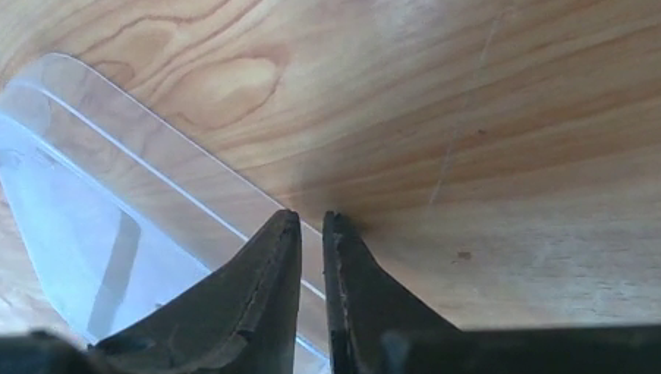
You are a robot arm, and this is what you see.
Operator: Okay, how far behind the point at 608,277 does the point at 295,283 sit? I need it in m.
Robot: 0.022m.
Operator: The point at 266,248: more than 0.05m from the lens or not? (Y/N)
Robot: Y.
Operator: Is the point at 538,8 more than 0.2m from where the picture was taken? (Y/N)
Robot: N.
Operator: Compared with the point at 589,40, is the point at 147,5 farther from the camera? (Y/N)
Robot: Y.
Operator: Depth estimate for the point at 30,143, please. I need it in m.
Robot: 0.221m.
